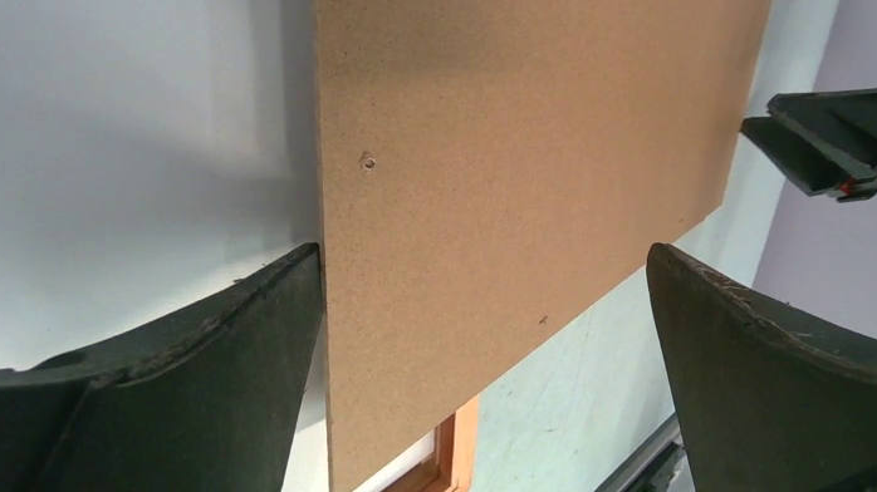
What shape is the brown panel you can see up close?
Flat with straight edges
What's the approach distance from the fingertips to the point at [530, 103]? Report lengths in millimeters. Number only.
80
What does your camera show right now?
A flat brown panel is held close to the camera between dark gripper fingers, above a pale surface.
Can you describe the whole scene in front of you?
A plain brown panel with a small hole in it fills much of the view, with dark gripper fingers on either side of it. Behind it is a pale, whitish surface, with part of an orange-brown wooden frame at the bottom. Another dark, pointed object with a bit of red reaches in from the right, in front of a pale purple area.
